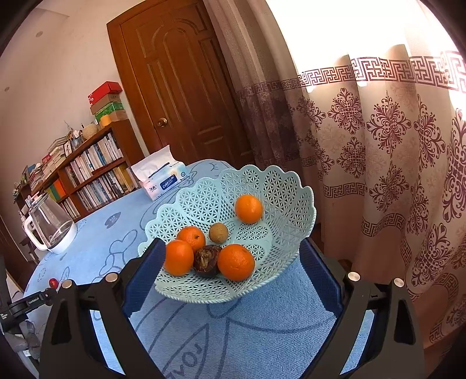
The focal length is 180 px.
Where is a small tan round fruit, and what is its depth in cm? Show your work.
Location: (218, 233)
Endpoints: (209, 230), (228, 236)
Size in pixels = √((228 - 209)² + (236 - 230)²) = 20 px
Physical size ≈ 2.6 cm
Distance from the camera = focal length · physical size / size in pixels = 180 · 2.6 / 20 = 23.4 cm
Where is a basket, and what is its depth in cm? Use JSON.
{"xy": [280, 186], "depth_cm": 24.2}
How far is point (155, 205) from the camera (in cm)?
40.3
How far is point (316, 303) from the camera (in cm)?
12.4
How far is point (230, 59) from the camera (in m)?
0.80
